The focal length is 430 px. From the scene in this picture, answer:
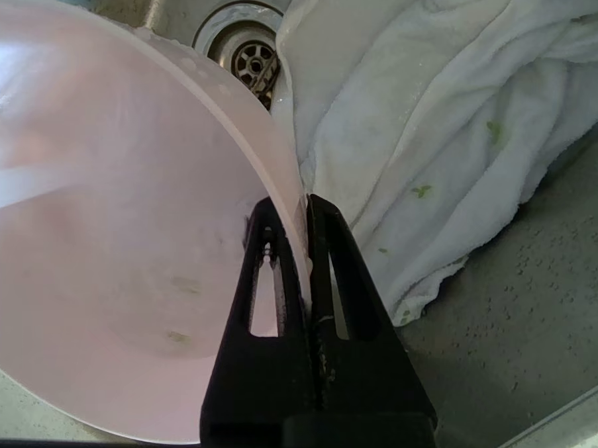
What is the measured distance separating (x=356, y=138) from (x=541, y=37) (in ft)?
0.466

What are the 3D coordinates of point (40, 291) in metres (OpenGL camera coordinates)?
(-0.121, -0.032, -0.188)

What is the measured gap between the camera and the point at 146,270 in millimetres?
201

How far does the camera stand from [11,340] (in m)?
0.174

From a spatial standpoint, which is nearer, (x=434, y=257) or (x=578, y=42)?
(x=578, y=42)

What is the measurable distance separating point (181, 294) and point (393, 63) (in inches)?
9.80

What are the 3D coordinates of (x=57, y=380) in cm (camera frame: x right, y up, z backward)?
(-10.6, -6.9, -17.5)

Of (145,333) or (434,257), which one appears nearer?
(145,333)

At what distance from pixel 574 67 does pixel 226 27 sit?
11.27 inches

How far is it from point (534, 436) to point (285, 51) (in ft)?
1.074

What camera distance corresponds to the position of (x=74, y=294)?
0.195m

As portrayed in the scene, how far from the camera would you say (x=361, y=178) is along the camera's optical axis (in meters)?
0.382

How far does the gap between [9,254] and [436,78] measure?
0.306 metres

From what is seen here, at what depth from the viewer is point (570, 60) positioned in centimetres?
30.1

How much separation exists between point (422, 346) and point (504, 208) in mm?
140

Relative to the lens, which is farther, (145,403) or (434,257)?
(434,257)

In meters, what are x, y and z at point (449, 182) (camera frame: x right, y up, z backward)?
(0.123, 0.034, -0.366)

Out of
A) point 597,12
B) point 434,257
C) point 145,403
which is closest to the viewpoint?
point 145,403

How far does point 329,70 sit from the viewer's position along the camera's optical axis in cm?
36.5

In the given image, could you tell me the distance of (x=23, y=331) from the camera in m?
0.179

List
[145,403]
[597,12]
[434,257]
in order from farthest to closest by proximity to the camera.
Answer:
[434,257]
[597,12]
[145,403]

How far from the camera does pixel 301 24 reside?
1.192 ft

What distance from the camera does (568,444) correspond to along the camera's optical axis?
0.210 m
